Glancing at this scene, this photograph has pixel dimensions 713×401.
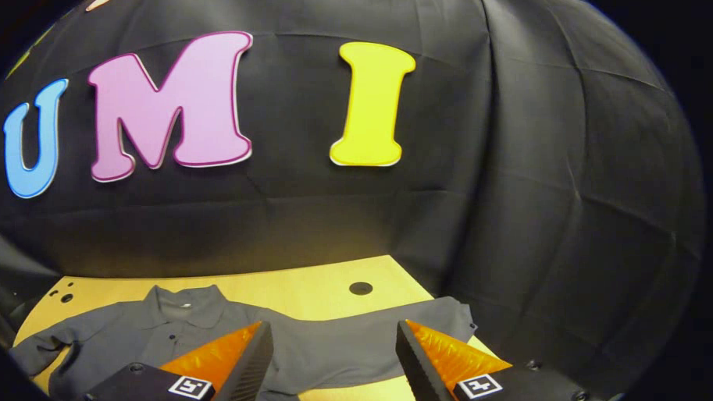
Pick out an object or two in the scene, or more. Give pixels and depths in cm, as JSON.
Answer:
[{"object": "table", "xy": [312, 290], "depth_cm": 54.8}, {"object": "collar", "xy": [191, 296], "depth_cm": 43.8}]

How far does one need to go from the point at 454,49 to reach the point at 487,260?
702 mm

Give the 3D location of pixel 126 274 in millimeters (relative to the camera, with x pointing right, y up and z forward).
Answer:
(-590, -206, 414)

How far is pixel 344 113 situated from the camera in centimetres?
51.2

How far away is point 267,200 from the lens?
0.509 metres

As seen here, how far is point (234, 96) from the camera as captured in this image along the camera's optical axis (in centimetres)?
40.1

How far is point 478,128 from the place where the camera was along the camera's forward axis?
65.7cm

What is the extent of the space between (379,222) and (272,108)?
16.24 inches

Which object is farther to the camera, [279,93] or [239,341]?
[279,93]

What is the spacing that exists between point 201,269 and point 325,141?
455mm

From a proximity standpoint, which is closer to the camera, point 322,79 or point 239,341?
point 239,341

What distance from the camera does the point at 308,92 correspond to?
1.527ft

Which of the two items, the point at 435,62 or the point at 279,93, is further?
the point at 435,62

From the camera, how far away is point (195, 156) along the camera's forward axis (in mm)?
404

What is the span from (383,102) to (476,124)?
0.321m

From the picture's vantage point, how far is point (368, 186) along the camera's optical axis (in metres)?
0.603

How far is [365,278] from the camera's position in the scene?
0.613 meters

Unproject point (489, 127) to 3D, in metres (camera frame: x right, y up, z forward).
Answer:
(0.404, 0.254, 0.652)
